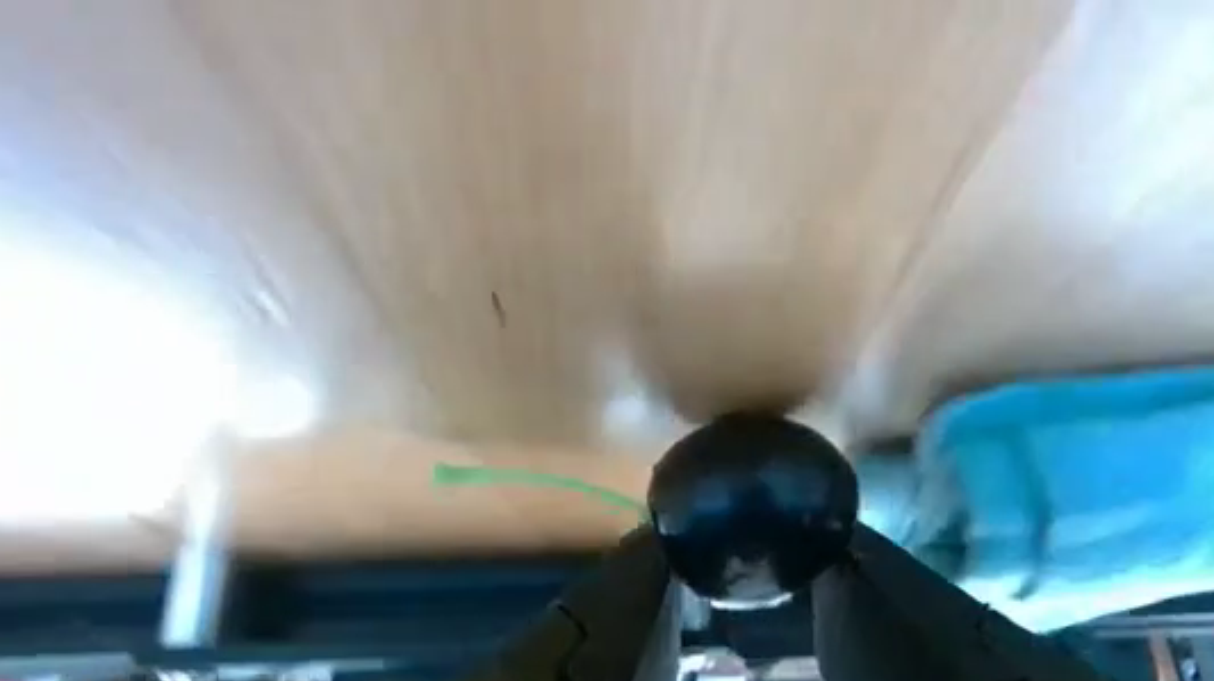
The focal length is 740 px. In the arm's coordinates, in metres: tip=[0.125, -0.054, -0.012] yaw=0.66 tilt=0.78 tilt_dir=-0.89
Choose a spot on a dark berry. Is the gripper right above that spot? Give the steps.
Dark berry: pixel (755, 499)
Where the gripper would land: (742, 448)
Offset right in the image: about -0.001 m
Offset up in the image: about 0.022 m, ignoring height (the point only appears below the landing spot because of the viewpoint)
Image right, in the arm's axes = (cos(yaw), sin(yaw)) = (cos(0.66), sin(0.66)) = (0.790, 0.613)
Image up, in the arm's axes = (-sin(yaw), cos(yaw)) = (-0.613, 0.790)
Move = offset right * image right + offset up * image up = -0.001 * (0.790, 0.613) + 0.022 * (-0.613, 0.790) = (-0.014, 0.017) m
Target = tip + move = (0.125, -0.054) + (-0.014, 0.017) = (0.111, -0.037) m
Length of the move = sqrt((-0.014)^2 + 0.017^2) = 0.022 m
Lined up (within 0.02 m)? 0.022 >= 0.02, so no
